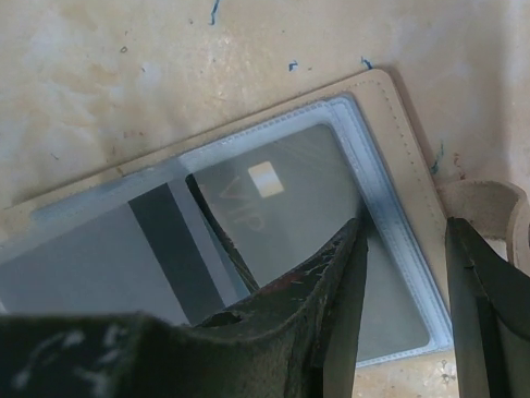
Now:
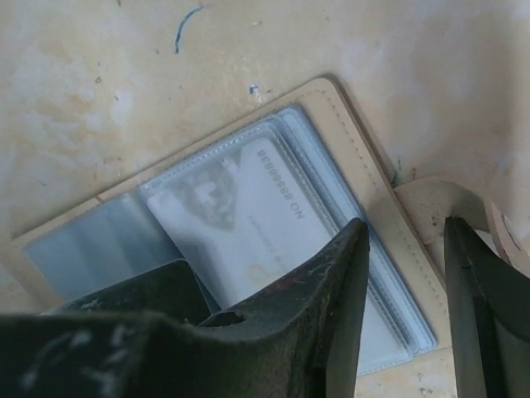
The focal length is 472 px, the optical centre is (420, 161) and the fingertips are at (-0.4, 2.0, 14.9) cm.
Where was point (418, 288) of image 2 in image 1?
[443, 279]
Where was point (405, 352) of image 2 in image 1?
[428, 340]
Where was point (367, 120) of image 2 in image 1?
[413, 103]
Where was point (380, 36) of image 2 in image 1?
[432, 16]
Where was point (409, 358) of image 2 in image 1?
[432, 346]
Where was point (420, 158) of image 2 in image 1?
[464, 144]
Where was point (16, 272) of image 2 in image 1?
[19, 239]
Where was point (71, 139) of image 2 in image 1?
[89, 110]
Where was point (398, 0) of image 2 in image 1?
out of view
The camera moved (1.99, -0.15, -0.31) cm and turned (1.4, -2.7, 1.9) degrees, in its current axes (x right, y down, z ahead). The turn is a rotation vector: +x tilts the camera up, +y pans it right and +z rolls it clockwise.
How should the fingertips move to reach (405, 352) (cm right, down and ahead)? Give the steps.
Same point in image 1: (428, 340)
Lens distortion: small
With the camera's turn undone = (428, 340) rotated by (-1.4, 2.7, -1.9) degrees = (457, 353)
Shift in x = 457 − 405 = 52 px
Pixels from centre = 457 − 420 = 37 px
Depth = (focal length × move right − pixels from centre × move ahead) ÷ shift = (472 × 1.99 − 37 × (-0.31)) ÷ 52 = (939.28 − (-11.47)) ÷ 52 = 950.75 ÷ 52 = 18.3 cm
Right of the camera = (x − centre x) × depth ÷ focal length = (405 − 420) × 18.3 ÷ 472 = -0.6 cm
Down from the camera = (y − centre y) × depth ÷ focal length = (352 − 161) × 18.3 ÷ 472 = 7.4 cm
Offset = (right, down, depth) − fingertips = (-0.6, 7.4, 18.3) − (-0.4, 2.0, 14.9) = (-0.2, 5.4, 3.4) cm
Between the fingers? no
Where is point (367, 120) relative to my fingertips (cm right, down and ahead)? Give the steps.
Same point in image 1: (413, 103)
Lens distortion: small
With the camera's turn undone = (413, 103) rotated by (-1.4, 2.7, -1.9) degrees = (434, 115)
Shift in x = 434 − 367 = 67 px
Pixels from centre = 434 − 420 = 14 px
Depth = (focal length × move right − pixels from centre × move ahead) ÷ shift = (472 × 1.99 − 14 × (-0.31)) ÷ 67 = (939.28 − (-4.34)) ÷ 67 = 943.62 ÷ 67 = 14.1 cm
Right of the camera = (x − centre x) × depth ÷ focal length = (367 − 420) × 14.1 ÷ 472 = -1.6 cm
Down from the camera = (y − centre y) × depth ÷ focal length = (120 − 161) × 14.1 ÷ 472 = -1.2 cm
Offset = (right, down, depth) − fingertips = (-1.6, -1.2, 14.1) − (-0.4, 2.0, 14.9) = (-1.2, -3.2, -0.8) cm
Between the fingers? no
